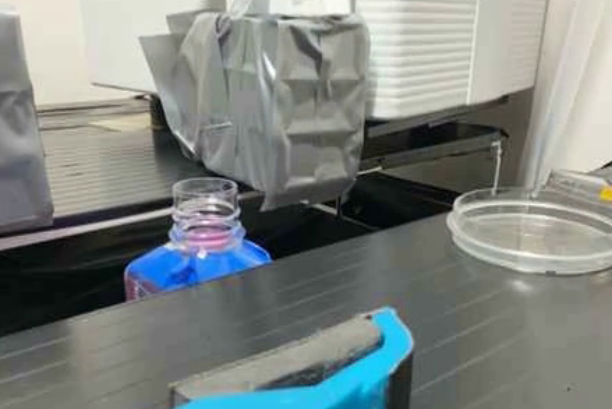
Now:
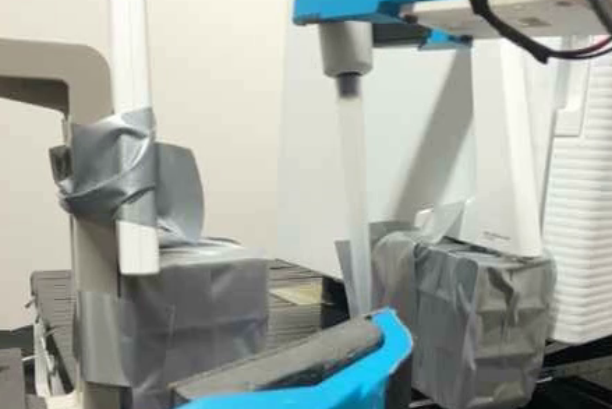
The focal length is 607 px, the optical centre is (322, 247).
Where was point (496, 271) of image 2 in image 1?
[300, 30]
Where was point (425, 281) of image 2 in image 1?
[231, 57]
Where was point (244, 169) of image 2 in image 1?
[57, 0]
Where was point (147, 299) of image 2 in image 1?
out of view
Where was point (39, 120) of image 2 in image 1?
out of view
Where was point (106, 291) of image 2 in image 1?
out of view
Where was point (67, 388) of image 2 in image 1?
out of view
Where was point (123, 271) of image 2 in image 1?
out of view
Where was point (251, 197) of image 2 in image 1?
[71, 34]
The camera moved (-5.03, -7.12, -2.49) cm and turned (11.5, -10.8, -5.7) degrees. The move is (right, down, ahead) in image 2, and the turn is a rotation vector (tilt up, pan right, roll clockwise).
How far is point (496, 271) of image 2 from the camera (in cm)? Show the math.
In image 1: (300, 30)
Lens distortion: small
With the camera's turn undone = (300, 30) rotated by (-11.5, 10.8, 5.7) degrees = (429, 163)
Parallax in y = 163 - 271 = -108 px
Pixels from centre = 163 - 247 = -84 px
Depth = (focal length * move down - pixels from centre * move ahead) / parallax = (607 * (-7.12) - (-84) * (-2.49)) / (-108) = (-4321.84 - 209.16) / (-108) = -4531 / (-108) = 42.0 cm
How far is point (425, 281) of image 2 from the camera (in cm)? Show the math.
In image 1: (231, 57)
Lens distortion: small
With the camera's turn undone = (231, 57) rotated by (-11.5, 10.8, 5.7) degrees = (360, 183)
Parallax in y = 183 - 281 = -98 px
Pixels from centre = 183 - 247 = -64 px
Depth = (focal length * move down - pixels from centre * move ahead) / parallax = (607 * (-7.12) - (-64) * (-2.49)) / (-98) = (-4321.84 - 159.36) / (-98) = -4481.2 / (-98) = 45.7 cm
